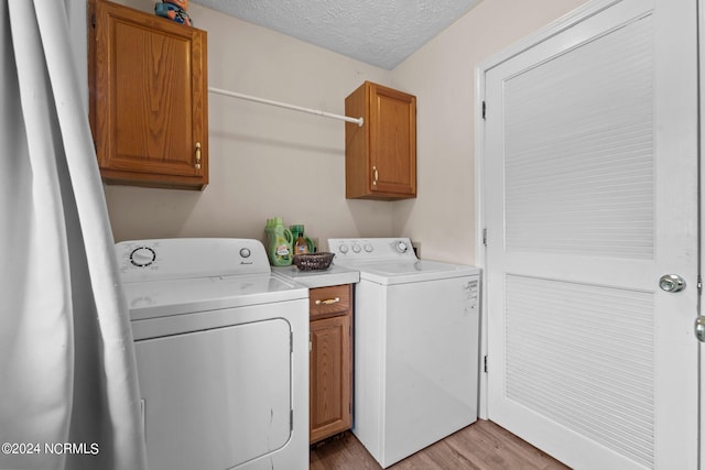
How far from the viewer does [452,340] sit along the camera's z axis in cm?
162

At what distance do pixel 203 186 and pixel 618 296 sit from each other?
217 centimetres

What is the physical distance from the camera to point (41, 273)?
0.57 m

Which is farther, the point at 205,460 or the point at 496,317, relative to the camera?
the point at 496,317

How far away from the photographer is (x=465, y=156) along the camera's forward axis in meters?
1.86

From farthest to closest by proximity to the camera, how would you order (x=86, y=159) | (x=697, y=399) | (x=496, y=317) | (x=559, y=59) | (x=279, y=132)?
1. (x=279, y=132)
2. (x=496, y=317)
3. (x=559, y=59)
4. (x=697, y=399)
5. (x=86, y=159)

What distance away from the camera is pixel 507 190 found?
1.65 metres

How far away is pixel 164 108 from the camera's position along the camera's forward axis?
4.61ft

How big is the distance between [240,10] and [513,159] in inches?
75.8

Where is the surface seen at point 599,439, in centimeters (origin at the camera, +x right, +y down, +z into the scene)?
(112, 93, 130)

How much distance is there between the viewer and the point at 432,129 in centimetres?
213

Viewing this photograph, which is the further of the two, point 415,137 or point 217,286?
point 415,137

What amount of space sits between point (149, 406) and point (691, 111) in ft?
7.05

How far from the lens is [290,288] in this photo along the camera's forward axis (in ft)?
3.91

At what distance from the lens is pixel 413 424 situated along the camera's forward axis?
150 cm

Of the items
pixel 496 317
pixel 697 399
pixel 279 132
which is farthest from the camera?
pixel 279 132

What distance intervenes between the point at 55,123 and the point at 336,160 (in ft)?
5.90

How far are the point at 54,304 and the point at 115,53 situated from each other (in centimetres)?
130

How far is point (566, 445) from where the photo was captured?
140cm

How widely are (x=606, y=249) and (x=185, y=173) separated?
2022mm

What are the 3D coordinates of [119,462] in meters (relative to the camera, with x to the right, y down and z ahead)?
(-0.50, 0.49, 0.61)

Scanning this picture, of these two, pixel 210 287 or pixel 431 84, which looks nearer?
pixel 210 287

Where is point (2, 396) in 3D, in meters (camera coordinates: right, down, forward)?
(-0.65, 0.30, 0.54)
